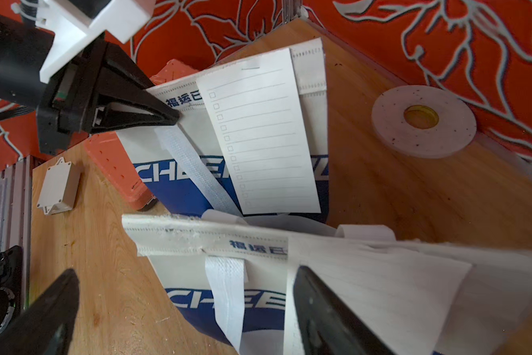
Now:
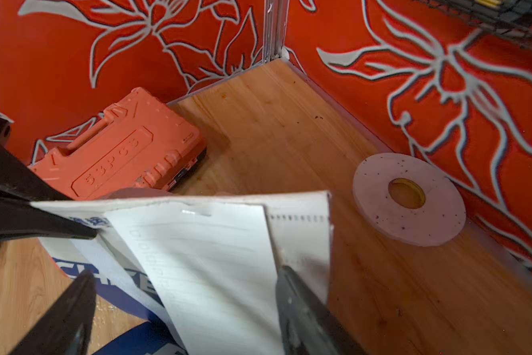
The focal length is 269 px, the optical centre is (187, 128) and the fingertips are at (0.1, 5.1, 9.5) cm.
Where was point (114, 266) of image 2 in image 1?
[186, 149]
